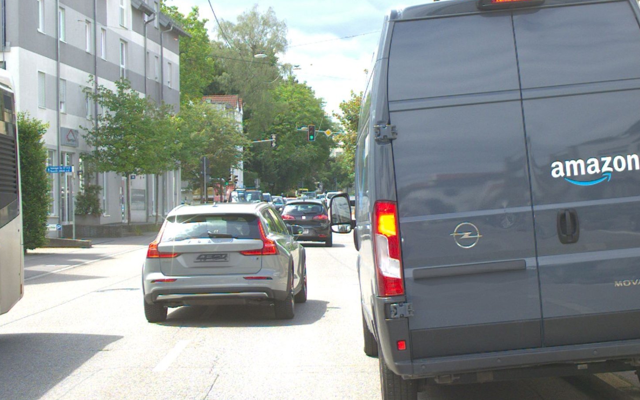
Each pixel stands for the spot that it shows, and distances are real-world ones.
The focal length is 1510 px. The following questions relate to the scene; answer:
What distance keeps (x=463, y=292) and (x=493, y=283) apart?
20 cm

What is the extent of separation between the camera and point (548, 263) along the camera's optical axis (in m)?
9.45

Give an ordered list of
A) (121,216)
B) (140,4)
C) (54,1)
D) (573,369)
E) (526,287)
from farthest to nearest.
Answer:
(140,4), (121,216), (54,1), (573,369), (526,287)

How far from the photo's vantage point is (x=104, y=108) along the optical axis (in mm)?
65728

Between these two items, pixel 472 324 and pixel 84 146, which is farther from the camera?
pixel 84 146

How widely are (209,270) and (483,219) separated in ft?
28.5

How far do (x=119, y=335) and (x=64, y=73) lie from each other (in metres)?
43.2

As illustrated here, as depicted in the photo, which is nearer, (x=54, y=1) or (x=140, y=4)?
(x=54, y=1)

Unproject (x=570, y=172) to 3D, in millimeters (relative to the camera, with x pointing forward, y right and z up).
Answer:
(9402, 1550, 166)

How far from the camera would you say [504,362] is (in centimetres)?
936

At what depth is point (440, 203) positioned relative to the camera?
9.45m

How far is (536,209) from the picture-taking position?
31.0 feet

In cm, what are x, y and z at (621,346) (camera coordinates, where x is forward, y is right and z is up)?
(942, 187, -91)

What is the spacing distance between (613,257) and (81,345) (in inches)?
310

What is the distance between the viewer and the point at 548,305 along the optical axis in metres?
9.43

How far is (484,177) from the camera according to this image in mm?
9441

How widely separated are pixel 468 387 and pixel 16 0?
4690 centimetres

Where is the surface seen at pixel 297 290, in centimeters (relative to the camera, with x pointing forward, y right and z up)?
(1812, -27, -108)

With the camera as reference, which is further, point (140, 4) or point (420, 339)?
point (140, 4)

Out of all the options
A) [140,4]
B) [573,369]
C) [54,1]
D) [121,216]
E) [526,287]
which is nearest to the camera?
[526,287]

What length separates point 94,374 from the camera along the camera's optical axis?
512 inches

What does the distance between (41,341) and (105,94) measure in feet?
164

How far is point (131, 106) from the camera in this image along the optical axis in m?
62.9
